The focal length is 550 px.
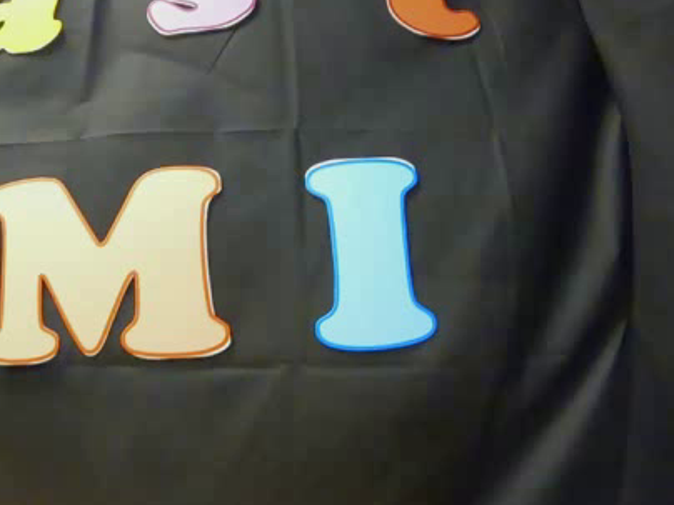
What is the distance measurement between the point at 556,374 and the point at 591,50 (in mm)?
664

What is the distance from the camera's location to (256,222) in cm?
73.7

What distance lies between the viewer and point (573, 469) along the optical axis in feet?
2.454

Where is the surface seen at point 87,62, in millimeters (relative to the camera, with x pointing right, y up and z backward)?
(-382, 371, -757)

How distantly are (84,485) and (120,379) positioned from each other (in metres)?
0.199

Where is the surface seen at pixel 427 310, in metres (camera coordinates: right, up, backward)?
(0.129, -0.089, -0.737)

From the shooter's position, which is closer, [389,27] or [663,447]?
[663,447]

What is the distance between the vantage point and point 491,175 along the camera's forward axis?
0.789 metres

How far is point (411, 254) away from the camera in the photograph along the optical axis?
0.750 metres

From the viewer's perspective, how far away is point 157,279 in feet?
2.285

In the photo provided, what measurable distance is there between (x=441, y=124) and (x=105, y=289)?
0.570 meters

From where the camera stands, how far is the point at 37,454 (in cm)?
63.0

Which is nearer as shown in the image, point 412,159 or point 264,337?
point 264,337

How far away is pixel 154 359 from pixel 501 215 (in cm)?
55.3

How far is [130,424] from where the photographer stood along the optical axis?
65.7 centimetres

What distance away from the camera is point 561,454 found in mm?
751

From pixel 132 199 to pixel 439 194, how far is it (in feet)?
1.451

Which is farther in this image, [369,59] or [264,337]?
[369,59]

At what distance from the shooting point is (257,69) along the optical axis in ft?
2.604

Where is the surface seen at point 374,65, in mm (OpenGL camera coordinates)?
(73, 340, -811)

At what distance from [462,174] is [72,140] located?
0.587 metres
